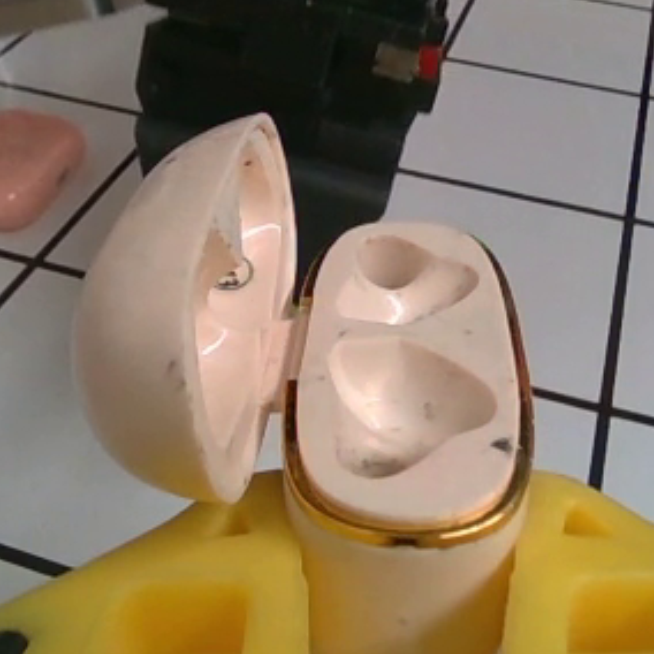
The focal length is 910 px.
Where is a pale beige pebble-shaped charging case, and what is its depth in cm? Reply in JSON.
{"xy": [394, 376], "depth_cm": 8.9}
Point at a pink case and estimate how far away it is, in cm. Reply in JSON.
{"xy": [1, 176], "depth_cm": 33.0}
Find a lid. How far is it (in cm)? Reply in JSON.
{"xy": [185, 295], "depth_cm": 7.2}
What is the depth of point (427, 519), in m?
0.071
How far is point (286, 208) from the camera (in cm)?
11.2
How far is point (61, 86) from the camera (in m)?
0.415
